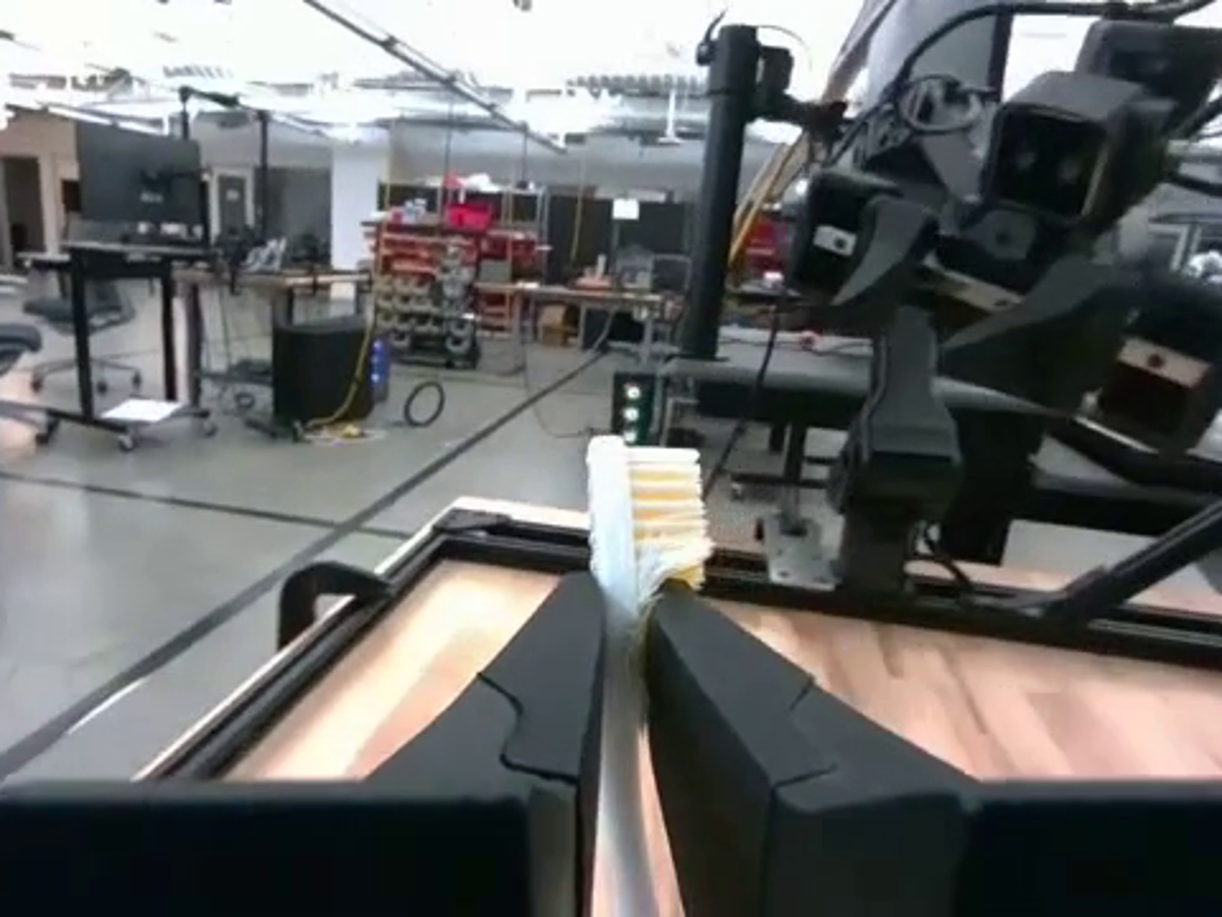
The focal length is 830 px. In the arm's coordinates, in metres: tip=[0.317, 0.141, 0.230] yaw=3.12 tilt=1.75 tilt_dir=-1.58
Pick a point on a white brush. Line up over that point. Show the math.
White brush: at (647, 513)
Going straight down, the gripper lands at: (620, 609)
Error right in the image ~ 0.004 m
Error up in the image ~ 0.008 m
Image right, in the arm's axes = (cos(yaw), sin(yaw)) = (cos(3.12), sin(3.12)) = (-1.000, 0.022)
Image up, in the arm's axes = (-sin(yaw), cos(yaw)) = (-0.022, -1.000)
Move = error right * image right + error up * image up = 0.004 * (-1.000, 0.022) + 0.008 * (-0.022, -1.000) = (-0.004, -0.008) m
Target = tip + move = (0.317, 0.141) + (-0.004, -0.008) = (0.313, 0.133) m
Distance to move = sqrt((-0.004)**2 + (-0.008)**2) = 0.009 m
Lined up to begin with (within 0.02 m)? 0.009 < 0.02, so yes
